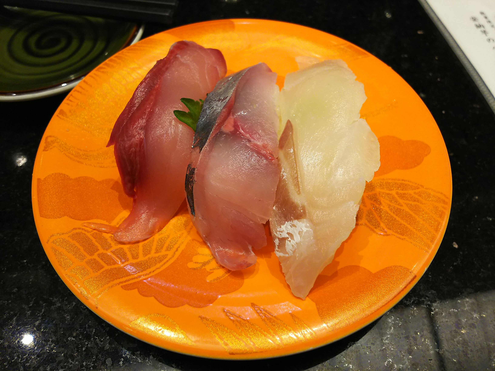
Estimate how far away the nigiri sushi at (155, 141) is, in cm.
15.0
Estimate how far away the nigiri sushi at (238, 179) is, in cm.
14.3
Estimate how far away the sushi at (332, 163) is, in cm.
14.1
